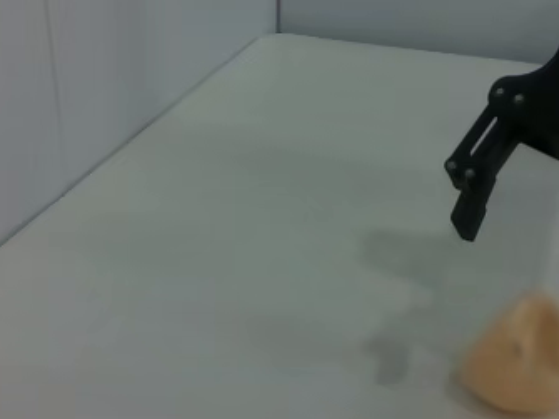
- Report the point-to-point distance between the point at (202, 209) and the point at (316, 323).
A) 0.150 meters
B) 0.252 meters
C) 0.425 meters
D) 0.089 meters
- A)
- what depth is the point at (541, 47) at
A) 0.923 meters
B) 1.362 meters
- A)
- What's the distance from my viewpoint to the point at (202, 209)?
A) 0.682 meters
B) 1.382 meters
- A)
